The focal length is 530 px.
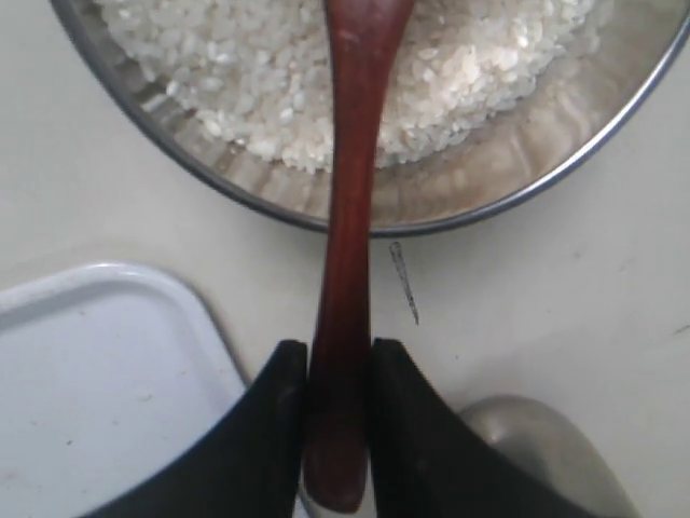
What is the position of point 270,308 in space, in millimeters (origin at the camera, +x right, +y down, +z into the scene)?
(-28, 27, 203)

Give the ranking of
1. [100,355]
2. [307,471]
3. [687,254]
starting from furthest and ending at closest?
[687,254] > [100,355] > [307,471]

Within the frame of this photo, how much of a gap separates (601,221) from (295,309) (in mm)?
127

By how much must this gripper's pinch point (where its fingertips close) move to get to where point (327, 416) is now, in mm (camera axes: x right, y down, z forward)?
(-3, 3, -16)

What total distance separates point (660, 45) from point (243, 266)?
14.0 centimetres

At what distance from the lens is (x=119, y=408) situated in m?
0.207

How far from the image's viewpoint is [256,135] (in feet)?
0.415

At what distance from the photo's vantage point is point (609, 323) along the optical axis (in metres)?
0.242

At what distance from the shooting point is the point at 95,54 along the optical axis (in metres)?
0.094

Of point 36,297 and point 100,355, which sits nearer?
point 36,297

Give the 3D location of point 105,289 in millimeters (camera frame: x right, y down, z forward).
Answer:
(-81, 18, 182)

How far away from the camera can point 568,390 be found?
25.7 cm

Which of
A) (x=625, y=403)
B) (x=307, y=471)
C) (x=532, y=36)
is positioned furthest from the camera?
(x=625, y=403)

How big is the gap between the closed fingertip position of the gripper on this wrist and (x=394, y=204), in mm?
43

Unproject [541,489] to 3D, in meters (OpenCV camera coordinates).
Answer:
(0.024, 0.031, 0.066)

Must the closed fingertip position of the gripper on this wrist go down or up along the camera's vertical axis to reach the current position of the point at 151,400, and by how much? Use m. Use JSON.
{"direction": "down", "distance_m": 0.032}

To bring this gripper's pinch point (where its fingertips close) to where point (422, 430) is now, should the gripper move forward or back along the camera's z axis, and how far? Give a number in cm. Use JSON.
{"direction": "back", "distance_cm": 4.0}

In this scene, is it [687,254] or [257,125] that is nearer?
[257,125]

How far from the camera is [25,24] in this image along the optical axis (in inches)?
5.72

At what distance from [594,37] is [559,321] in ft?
0.450

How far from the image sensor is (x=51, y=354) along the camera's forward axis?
19.1cm

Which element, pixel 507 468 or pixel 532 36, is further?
pixel 532 36

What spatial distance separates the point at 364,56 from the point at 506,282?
151 mm

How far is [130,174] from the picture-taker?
170 millimetres

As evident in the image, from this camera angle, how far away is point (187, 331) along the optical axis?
0.197m

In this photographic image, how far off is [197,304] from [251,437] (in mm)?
118

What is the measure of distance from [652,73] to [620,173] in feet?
0.315
